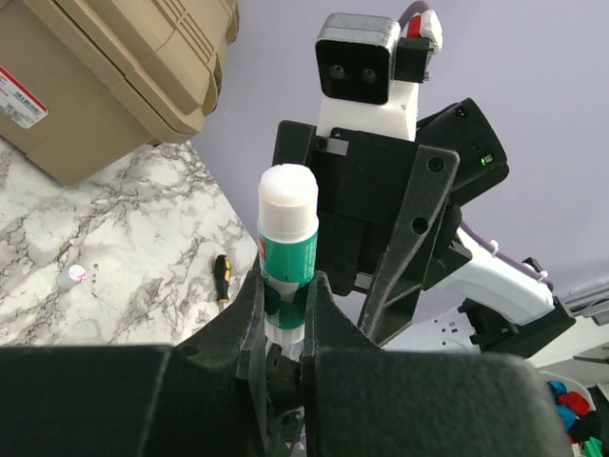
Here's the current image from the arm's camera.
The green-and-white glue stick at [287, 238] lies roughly four centimetres from the fingertips.
